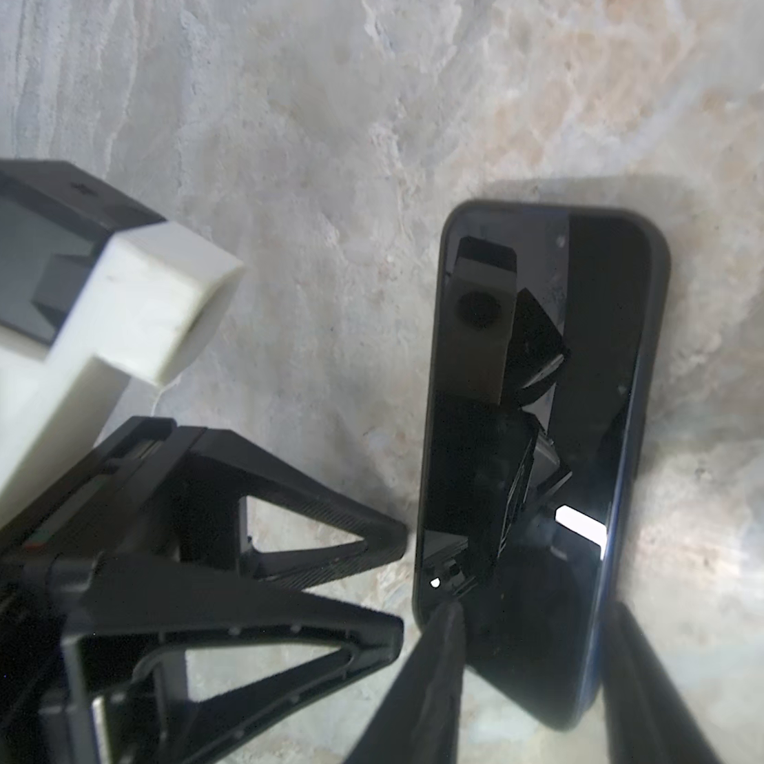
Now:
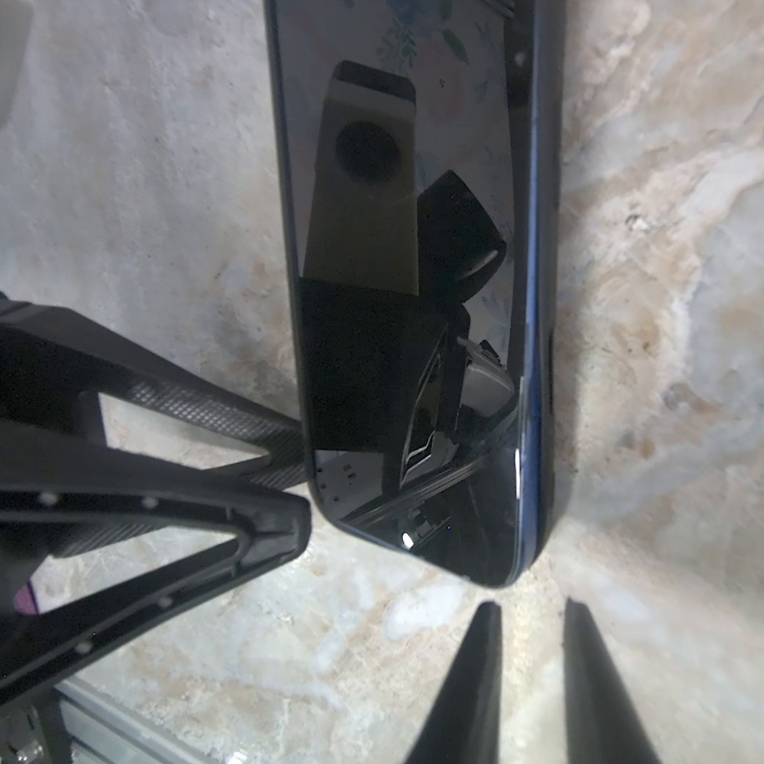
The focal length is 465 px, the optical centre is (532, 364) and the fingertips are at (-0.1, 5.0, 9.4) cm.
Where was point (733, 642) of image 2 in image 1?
out of view
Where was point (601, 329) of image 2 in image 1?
[671, 542]
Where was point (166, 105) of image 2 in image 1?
[344, 308]
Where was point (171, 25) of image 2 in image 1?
[357, 258]
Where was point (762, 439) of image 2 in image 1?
out of view
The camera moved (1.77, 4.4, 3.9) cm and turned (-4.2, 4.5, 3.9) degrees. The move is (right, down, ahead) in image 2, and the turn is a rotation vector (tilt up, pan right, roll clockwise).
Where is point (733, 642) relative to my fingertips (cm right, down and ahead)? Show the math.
Same point in image 1: out of view, so can't triangulate
Depth by eye ≈ 10.9 cm
Right of the camera ≈ 4.8 cm
Down from the camera ≈ 6.1 cm
Offset = (right, down, depth) - fingertips = (4.8, 6.1, 10.9) - (-0.1, 5.0, 9.4) = (4.9, 1.1, 1.5) cm
Between the fingers? maybe
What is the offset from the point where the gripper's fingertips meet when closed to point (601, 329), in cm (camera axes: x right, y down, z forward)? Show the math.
Same point in image 1: (671, 542)
Lens distortion: small, but non-square pixels can throw off triangulation
Depth by eye ≈ 10.4 cm
Right of the camera = (x - centre x) · depth / focal length = (601 - 532) · 10.4 / 465 = 1.5 cm
Down from the camera = (y - centre y) · depth / focal length = (329 - 364) · 10.4 / 465 = -0.8 cm
Offset = (right, down, depth) - fingertips = (1.5, -0.8, 10.4) - (-0.1, 5.0, 9.4) = (1.6, -5.8, 1.0) cm
Between the fingers? no
